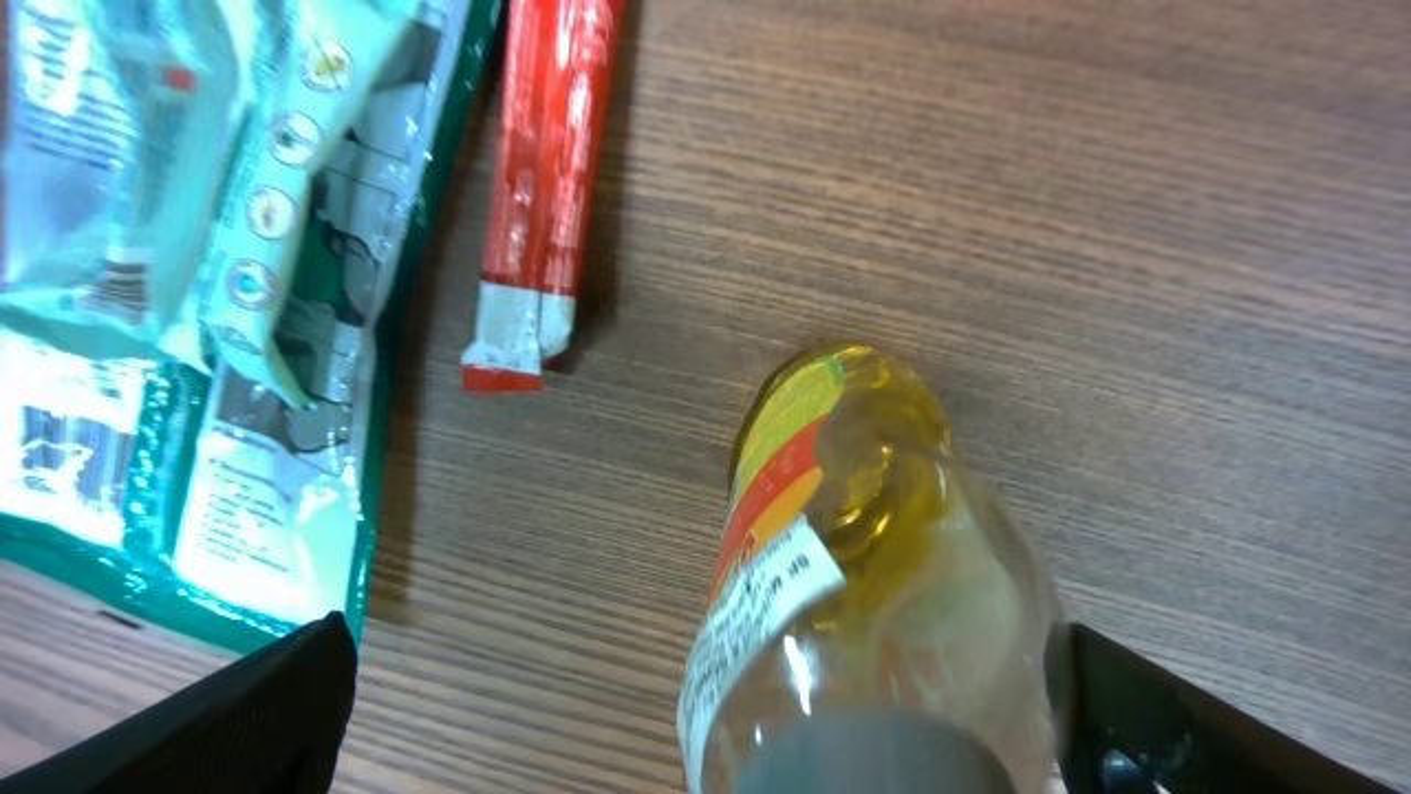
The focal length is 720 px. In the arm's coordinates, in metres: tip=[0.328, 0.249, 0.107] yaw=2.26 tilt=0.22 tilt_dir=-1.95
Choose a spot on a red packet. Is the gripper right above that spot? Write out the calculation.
Red packet: pixel (561, 47)
Spot straight below the gripper: (744, 419)
Gap right in the image ≈ -0.048 m
Gap up in the image ≈ 0.099 m
Image right, in the arm's axes = (cos(yaw), sin(yaw)) = (cos(2.26), sin(2.26)) = (-0.636, 0.772)
Image up, in the arm's axes = (-sin(yaw), cos(yaw)) = (-0.772, -0.636)
Move = gap right · image right + gap up · image up = -0.048 · (-0.636, 0.772) + 0.099 · (-0.772, -0.636) = (-0.046, -0.100) m
Goal = tip + move = (0.328, 0.249) + (-0.046, -0.100) = (0.282, 0.149) m
Length of the move = √((-0.046)² + (-0.100)²) = 0.110 m
Lined up (within 0.02 m)? 0.110 ≥ 0.02, so no
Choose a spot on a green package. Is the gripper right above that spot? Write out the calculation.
Green package: pixel (188, 488)
Spot straight below the gripper: (744, 419)
Gap right in the image ≈ -0.178 m
Gap up in the image ≈ -0.028 m
Image right, in the arm's axes = (cos(yaw), sin(yaw)) = (cos(2.26), sin(2.26)) = (-0.636, 0.772)
Image up, in the arm's axes = (-sin(yaw), cos(yaw)) = (-0.772, -0.636)
Move = gap right · image right + gap up · image up = -0.178 · (-0.636, 0.772) + (-0.028) · (-0.772, -0.636) = (0.135, -0.120) m
Goal = tip + move = (0.328, 0.249) + (0.135, -0.120) = (0.463, 0.129) m
Length of the move = √(0.135² + (-0.120)²) = 0.181 m
Lined up (within 0.02 m)? 0.181 ≥ 0.02, so no
